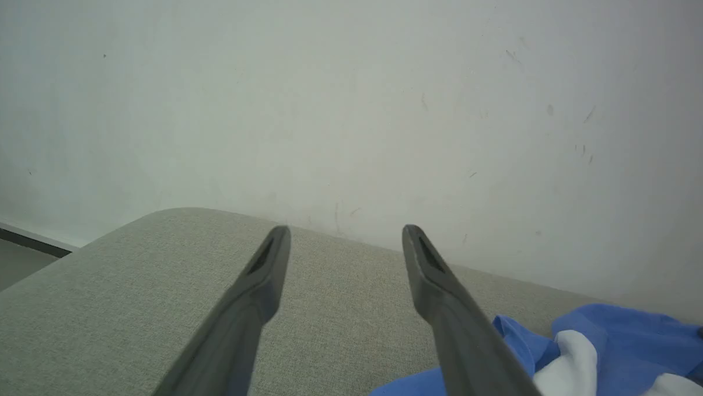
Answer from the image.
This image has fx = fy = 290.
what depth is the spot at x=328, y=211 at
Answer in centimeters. Estimated at 61.2cm.
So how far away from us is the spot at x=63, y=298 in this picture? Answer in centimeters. Depth: 28.0cm.
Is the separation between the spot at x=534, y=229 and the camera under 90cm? Yes.
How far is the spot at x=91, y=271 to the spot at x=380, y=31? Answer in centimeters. About 51.7cm.
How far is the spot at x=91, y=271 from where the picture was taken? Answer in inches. 12.7in.
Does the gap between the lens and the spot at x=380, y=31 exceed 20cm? Yes.
